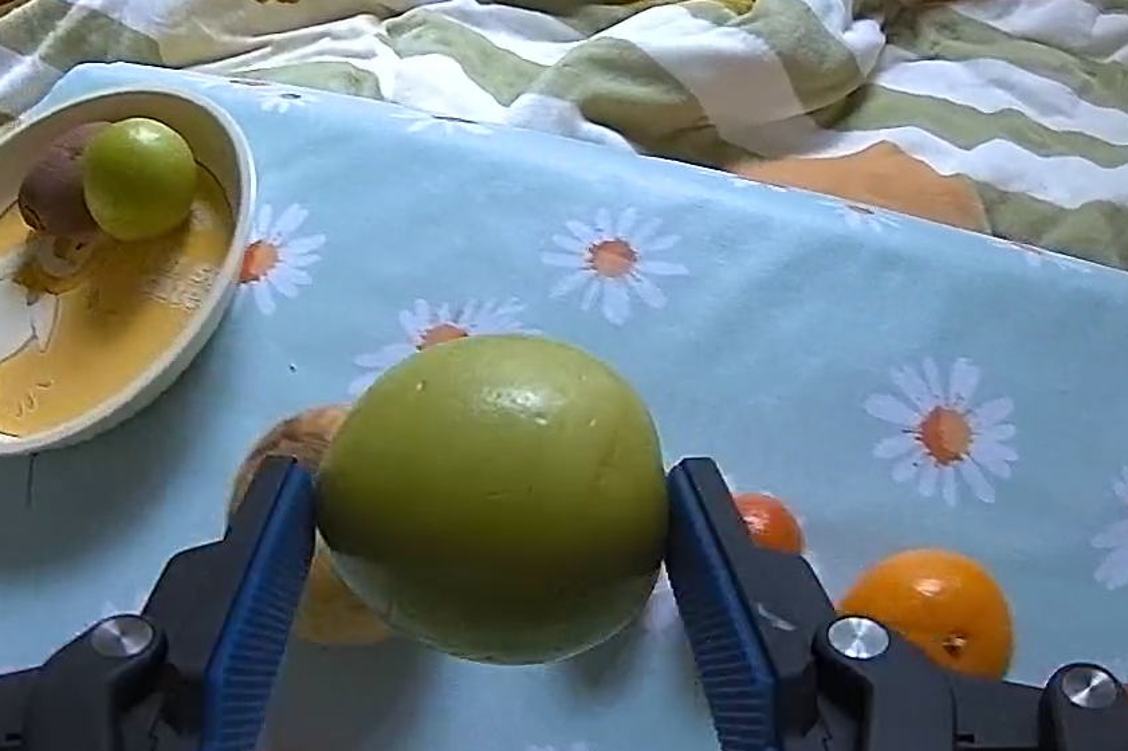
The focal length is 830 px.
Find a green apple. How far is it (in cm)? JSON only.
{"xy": [498, 496], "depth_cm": 10.4}
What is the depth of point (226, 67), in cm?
74.7
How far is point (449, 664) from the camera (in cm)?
24.3
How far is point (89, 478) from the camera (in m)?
0.298
